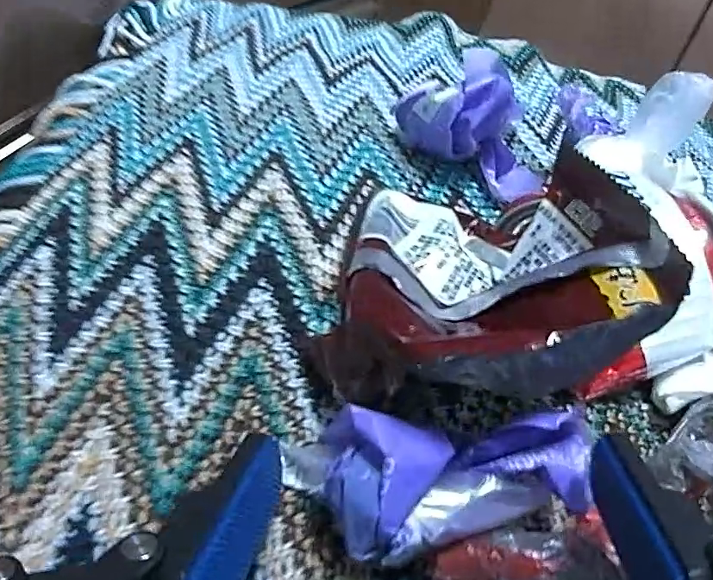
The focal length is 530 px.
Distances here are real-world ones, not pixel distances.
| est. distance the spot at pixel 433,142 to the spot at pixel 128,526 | 19.0 cm. |
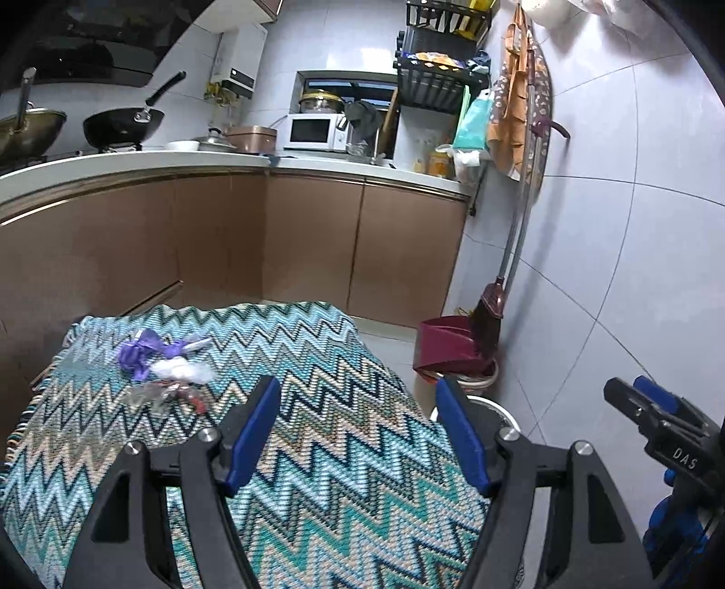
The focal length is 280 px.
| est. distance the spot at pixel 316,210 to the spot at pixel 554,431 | 117.3 cm. |
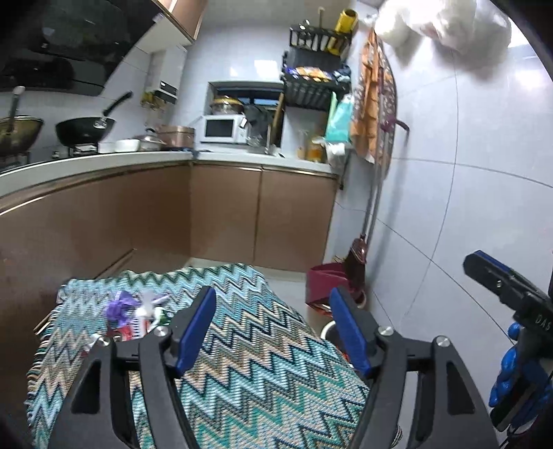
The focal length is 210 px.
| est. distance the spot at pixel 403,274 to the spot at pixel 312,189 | 73.2 cm. |
